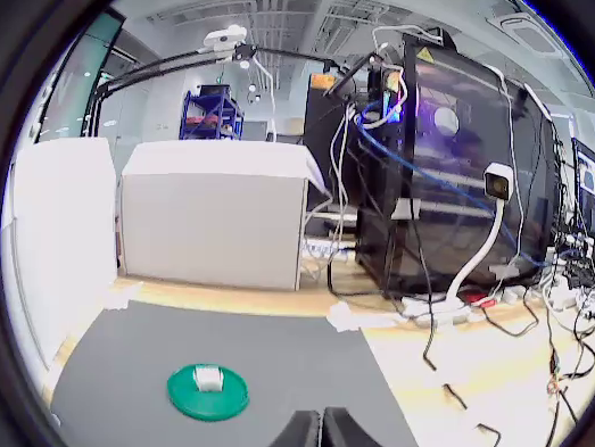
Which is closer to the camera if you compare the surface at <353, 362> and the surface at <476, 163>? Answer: The surface at <353, 362>.
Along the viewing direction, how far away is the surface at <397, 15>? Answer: 2744 millimeters.
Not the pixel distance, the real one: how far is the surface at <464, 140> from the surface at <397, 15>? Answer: 3457 millimeters.
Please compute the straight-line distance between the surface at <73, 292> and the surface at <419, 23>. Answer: 3908 millimeters.
